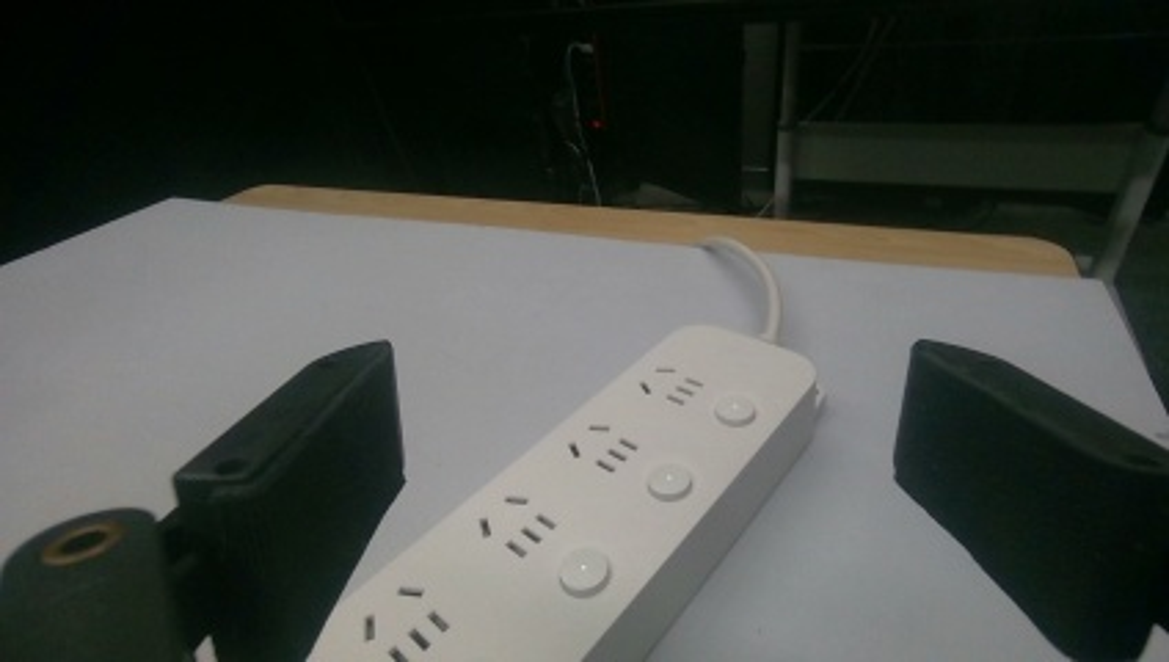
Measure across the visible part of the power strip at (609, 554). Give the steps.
True span ≈ 7.2 cm
Edges: (527, 453), (666, 624)
Span in pixels = sqrt((666 - 527)^2 + (624 - 453)^2) = 220 px
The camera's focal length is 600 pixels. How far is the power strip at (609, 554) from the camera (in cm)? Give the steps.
Depth = focal length * true span / span in pixels = 600 * 7.2 / 220 = 19.6 cm
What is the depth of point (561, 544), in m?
0.181
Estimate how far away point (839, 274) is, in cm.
36.0
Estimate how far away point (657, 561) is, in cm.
17.2
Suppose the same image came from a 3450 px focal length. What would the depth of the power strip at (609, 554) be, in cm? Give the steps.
Depth = focal length * true span / span in pixels = 3450 * 7.2 / 220 = 112.9 cm
